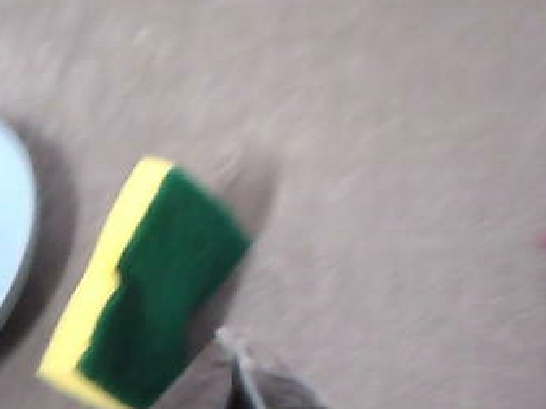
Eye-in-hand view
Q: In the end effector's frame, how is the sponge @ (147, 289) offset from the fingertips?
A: 1.5 inches to the left, then 2.7 inches down, then 6.4 inches forward.
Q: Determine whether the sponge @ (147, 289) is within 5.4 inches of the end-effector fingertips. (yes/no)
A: No.
